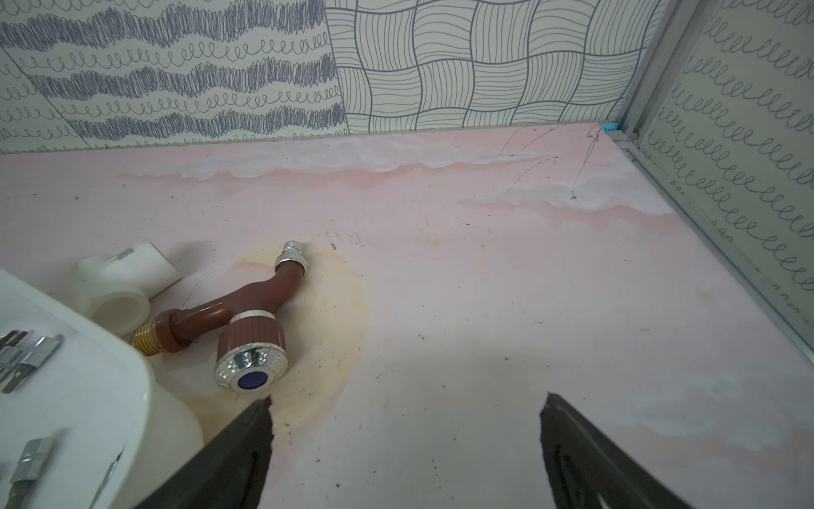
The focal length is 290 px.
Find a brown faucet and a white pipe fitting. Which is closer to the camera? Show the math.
Brown faucet: at (252, 361), depth ≈ 15.9 cm
White pipe fitting: at (114, 285), depth ≈ 19.8 cm
Depths: 15.9 < 19.8
Closer to the camera: brown faucet
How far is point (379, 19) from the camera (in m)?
0.329
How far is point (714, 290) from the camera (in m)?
0.205
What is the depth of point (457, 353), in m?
0.187
